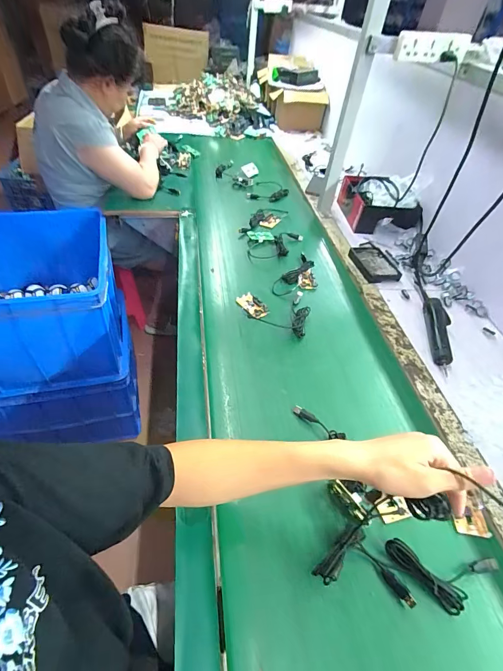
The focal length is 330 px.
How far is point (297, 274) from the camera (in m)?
0.860
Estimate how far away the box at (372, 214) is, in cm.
110.2
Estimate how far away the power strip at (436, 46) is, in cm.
83.3
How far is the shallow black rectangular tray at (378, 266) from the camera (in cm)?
92.6
